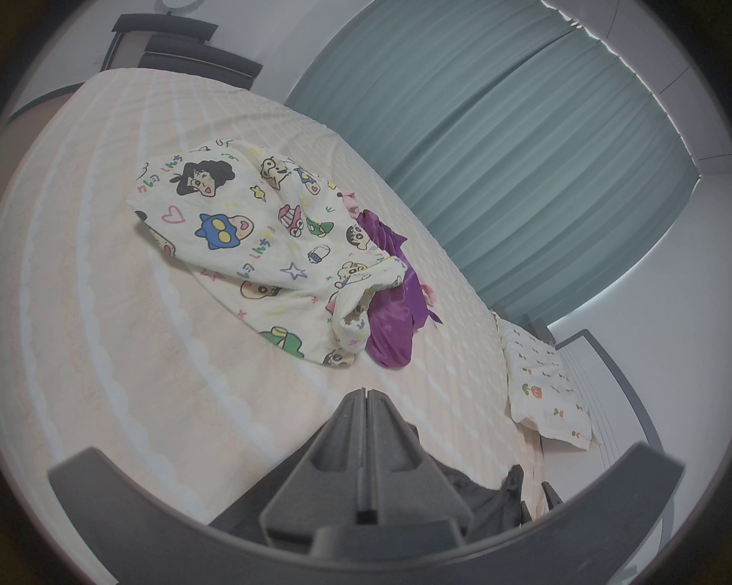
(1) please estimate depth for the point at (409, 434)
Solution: Approximately 6.1cm
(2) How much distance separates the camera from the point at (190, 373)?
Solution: Approximately 11.5cm
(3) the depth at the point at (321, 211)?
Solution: Approximately 28.9cm
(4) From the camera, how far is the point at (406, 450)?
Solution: Approximately 5.6cm
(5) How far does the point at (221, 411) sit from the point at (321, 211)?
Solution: Approximately 27.9cm
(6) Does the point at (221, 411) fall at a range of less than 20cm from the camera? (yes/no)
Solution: Yes
